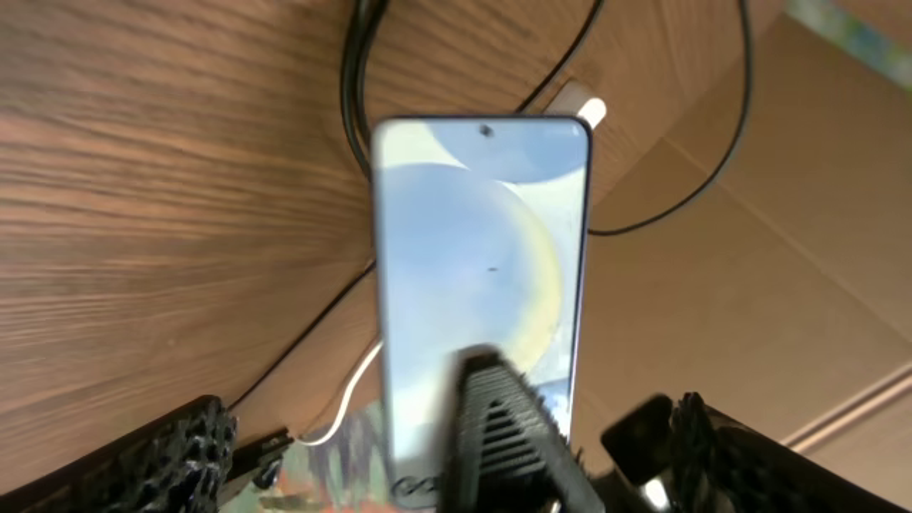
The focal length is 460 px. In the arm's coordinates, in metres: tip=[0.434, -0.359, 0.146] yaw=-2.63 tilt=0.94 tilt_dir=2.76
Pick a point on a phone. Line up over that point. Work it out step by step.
Phone: pixel (479, 177)
Spot straight below the gripper: (142, 29)
Gap right in the image: about 0.057 m
Gap up in the image: about -0.025 m
Image right, in the arm's axes = (cos(yaw), sin(yaw)) = (cos(-2.63), sin(-2.63)) = (-0.872, -0.490)
Image up, in the arm's axes = (-sin(yaw), cos(yaw)) = (0.490, -0.872)
Move = gap right * image right + gap up * image up = 0.057 * (-0.872, -0.490) + (-0.025) * (0.490, -0.872) = (-0.062, -0.006) m
Goal = tip + move = (0.434, -0.359) + (-0.062, -0.006) = (0.372, -0.365) m
Distance to move = sqrt((-0.062)^2 + (-0.006)^2) = 0.062 m
Lined up before moving (within 0.02 m)? 0.062 >= 0.02, so no
